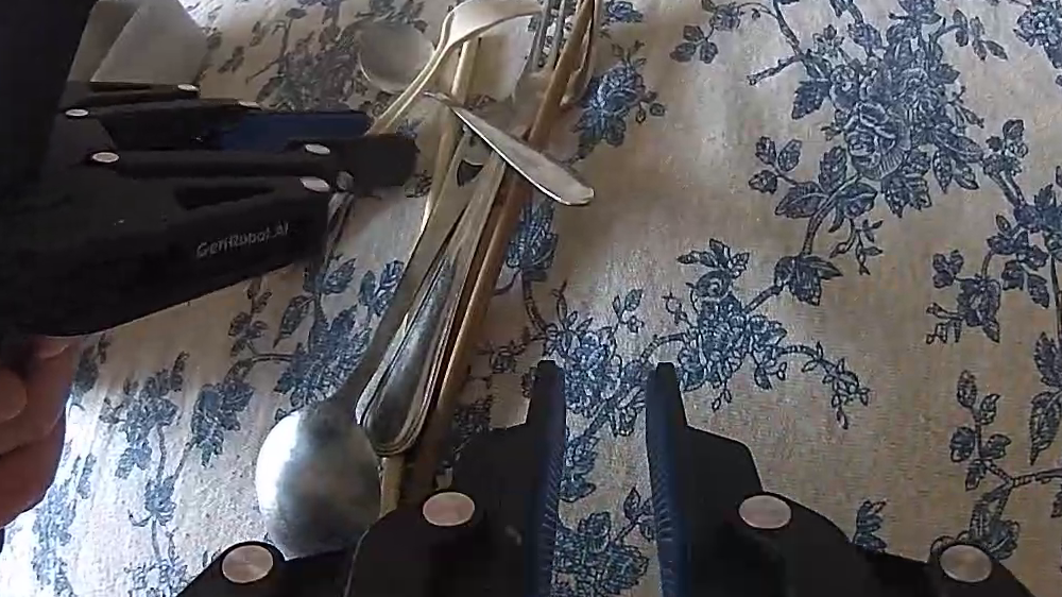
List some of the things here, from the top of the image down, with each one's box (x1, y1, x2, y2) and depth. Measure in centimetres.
1. wooden chopstick: [381, 1, 596, 504], 16.3 cm
2. metal spoon: [357, 21, 435, 95], 25.1 cm
3. metal spoon: [255, 174, 474, 557], 15.8 cm

